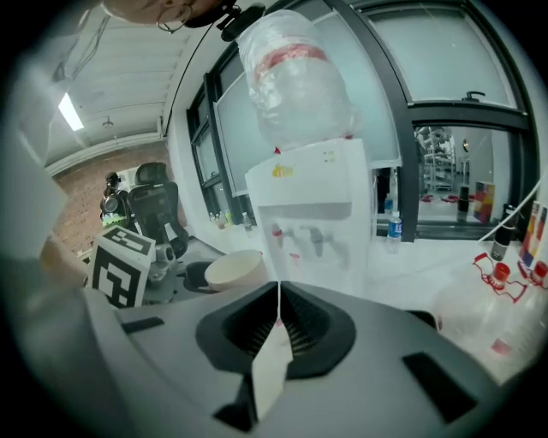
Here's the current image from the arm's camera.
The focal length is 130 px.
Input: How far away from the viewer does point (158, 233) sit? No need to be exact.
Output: Approx. 0.91 m
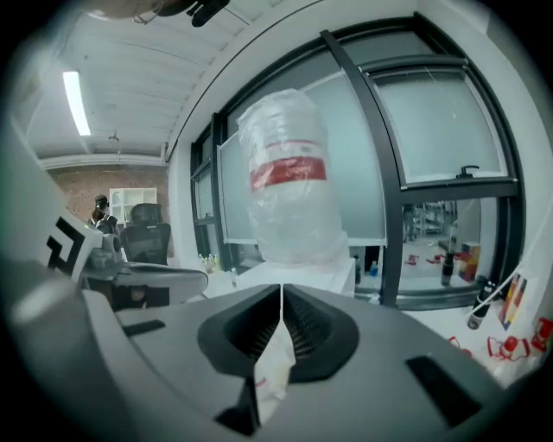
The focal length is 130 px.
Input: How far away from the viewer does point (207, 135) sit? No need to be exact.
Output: Approx. 1.79 m
